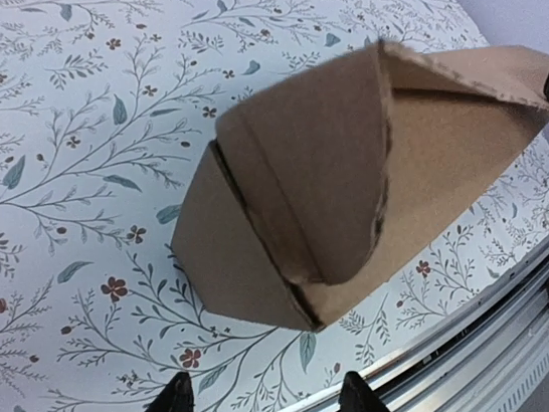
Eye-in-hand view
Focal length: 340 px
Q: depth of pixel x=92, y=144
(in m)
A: 0.266 m.
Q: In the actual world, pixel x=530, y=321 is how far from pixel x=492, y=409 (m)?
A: 0.137 m.
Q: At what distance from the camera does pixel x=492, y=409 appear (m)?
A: 0.291 m.
